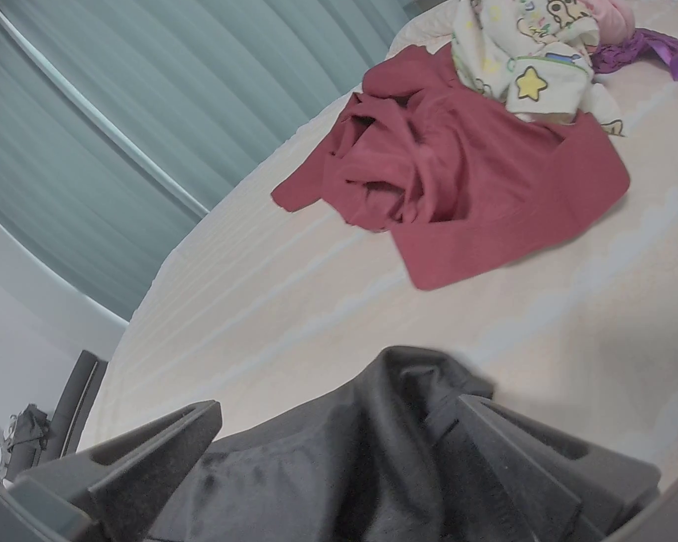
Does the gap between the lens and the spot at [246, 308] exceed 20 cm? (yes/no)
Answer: Yes
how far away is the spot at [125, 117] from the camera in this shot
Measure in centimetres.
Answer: Approximately 106.8 cm
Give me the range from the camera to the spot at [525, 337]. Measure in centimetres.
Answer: Approximately 10.6 cm
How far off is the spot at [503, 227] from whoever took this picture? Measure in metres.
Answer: Approximately 0.110 m
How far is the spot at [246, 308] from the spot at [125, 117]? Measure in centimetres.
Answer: Approximately 165.5 cm
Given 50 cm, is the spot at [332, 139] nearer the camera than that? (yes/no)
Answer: Yes
